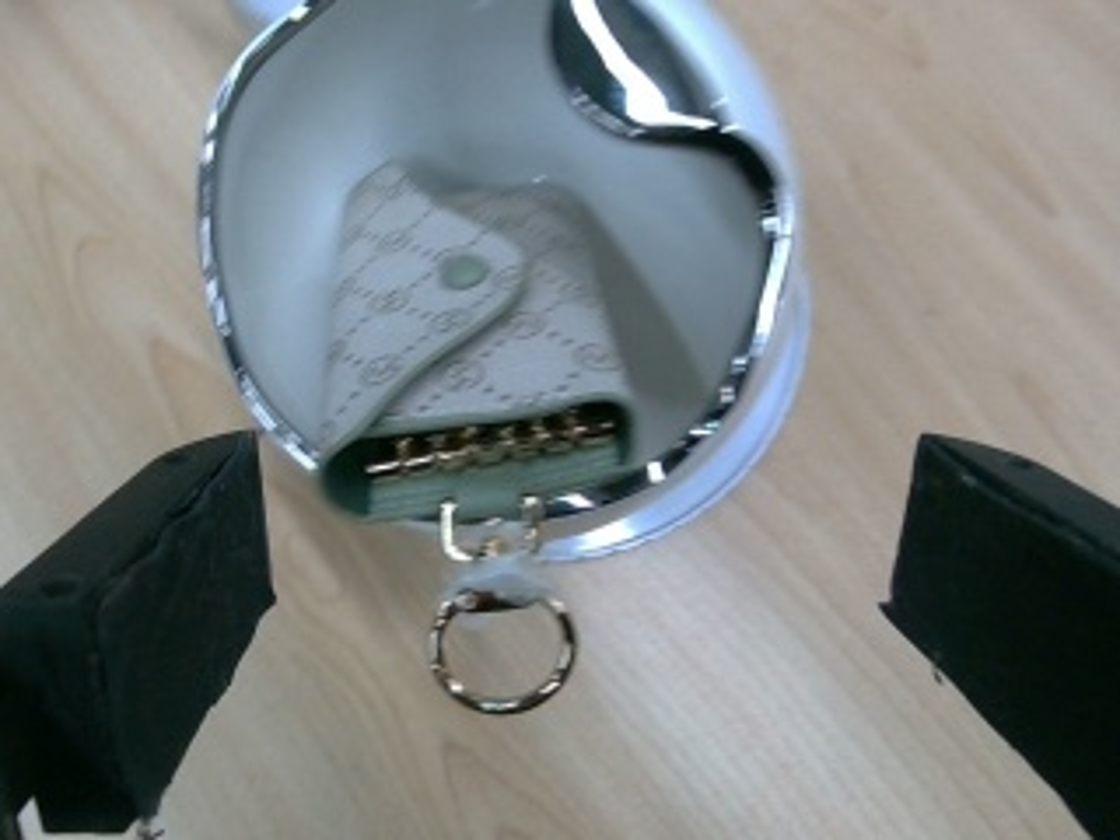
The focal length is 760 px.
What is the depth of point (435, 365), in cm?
15.3
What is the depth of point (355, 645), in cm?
22.7
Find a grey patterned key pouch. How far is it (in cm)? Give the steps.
Location: (474, 390)
Opposite edges: (334, 337), (620, 358)
Size in the image = √((620 - 334)² + (358 - 337)²) = 287 px
True size ≈ 6.0 cm
Distance from the camera = focal length × true size / size in the image = 760 × 6.0 / 287 = 15.9 cm
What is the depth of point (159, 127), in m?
0.26
